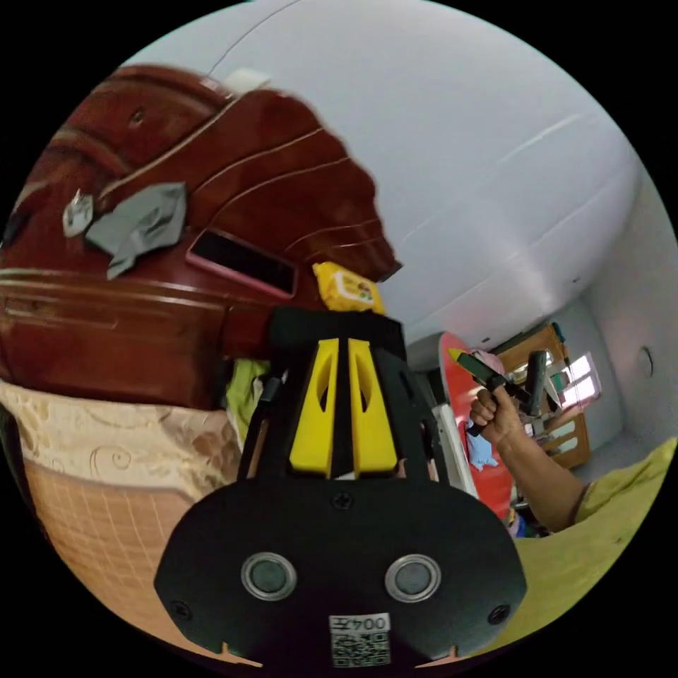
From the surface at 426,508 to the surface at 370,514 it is 1.7 centimetres.
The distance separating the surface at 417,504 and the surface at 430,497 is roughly 0.5 centimetres.
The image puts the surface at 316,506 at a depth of 4.5 centimetres.
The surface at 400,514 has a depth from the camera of 4.2 centimetres.
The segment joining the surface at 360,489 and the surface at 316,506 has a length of 1.3 centimetres.
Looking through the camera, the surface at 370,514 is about 4.3 centimetres away.
